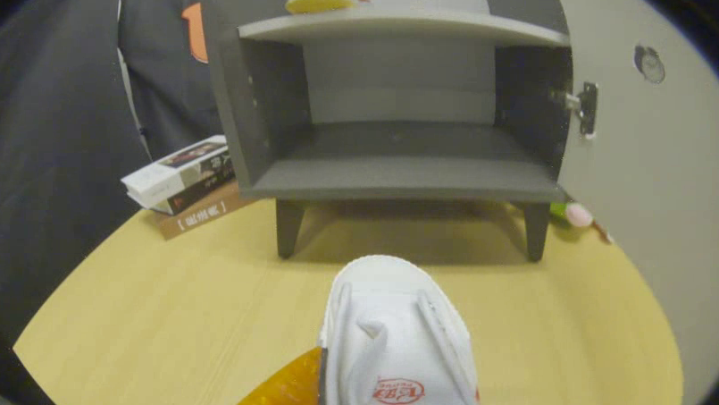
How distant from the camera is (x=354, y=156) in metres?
0.179

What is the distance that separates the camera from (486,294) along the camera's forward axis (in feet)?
0.489

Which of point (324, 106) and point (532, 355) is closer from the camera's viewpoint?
point (532, 355)

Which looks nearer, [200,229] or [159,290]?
[159,290]

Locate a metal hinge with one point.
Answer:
(583, 107)

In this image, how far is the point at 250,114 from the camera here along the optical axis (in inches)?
6.07

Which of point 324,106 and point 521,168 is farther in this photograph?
point 324,106

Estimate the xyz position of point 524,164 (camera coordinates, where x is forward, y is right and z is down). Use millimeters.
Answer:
(162, 103, -31)

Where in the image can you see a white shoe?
[396, 348]

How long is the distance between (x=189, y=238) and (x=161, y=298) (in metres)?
0.075

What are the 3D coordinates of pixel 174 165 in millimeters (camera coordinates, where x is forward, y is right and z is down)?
(233, -169, -46)

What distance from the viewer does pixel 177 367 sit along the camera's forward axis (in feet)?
0.352

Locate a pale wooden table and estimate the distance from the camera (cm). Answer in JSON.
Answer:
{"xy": [154, 329], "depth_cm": 13.0}

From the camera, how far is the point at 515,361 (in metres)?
0.107

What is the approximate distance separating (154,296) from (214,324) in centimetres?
6.2

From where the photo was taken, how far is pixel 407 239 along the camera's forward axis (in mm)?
199

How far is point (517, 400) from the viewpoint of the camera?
0.289 ft

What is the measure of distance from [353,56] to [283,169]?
0.147m

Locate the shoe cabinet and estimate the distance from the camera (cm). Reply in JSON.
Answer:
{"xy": [396, 88], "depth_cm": 24.3}

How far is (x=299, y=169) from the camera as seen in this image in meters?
0.167

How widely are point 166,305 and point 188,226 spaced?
9.7cm
